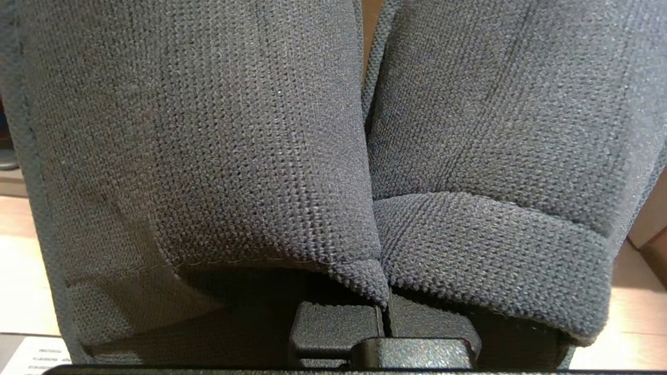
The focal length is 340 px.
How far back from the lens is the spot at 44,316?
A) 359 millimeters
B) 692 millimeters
B
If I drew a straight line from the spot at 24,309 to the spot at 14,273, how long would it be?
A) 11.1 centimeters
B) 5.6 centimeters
A
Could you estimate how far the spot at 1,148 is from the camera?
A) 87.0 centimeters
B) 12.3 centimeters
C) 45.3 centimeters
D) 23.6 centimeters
A
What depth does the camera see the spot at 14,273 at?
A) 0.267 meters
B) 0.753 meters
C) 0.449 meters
B
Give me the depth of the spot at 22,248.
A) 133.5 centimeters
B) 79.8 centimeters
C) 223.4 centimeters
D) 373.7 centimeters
B
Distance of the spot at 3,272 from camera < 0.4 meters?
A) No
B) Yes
A
